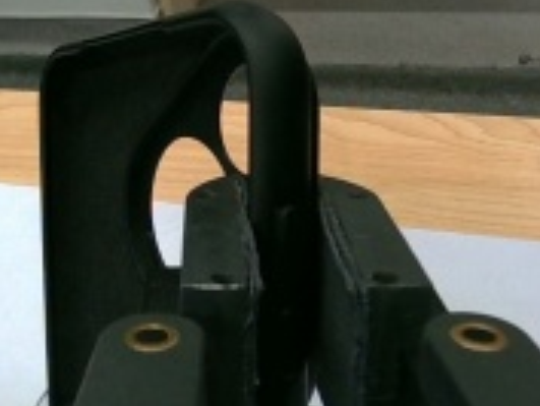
Next: the point at (7, 389) or the point at (504, 224), which is closer to the camera?
The point at (7, 389), it seems.
Next: the point at (32, 187) or the point at (434, 22), which is closer to the camera?
The point at (32, 187), it seems.
Next: the point at (324, 340) or the point at (495, 212), which is closer to the camera?
The point at (324, 340), it seems.
Can you tell how far the point at (443, 41) is from the camera?
Somewhere near 1.428 m.
What is the direct line distance between the point at (504, 224) and the point at (32, 187)?
Around 0.215 m.
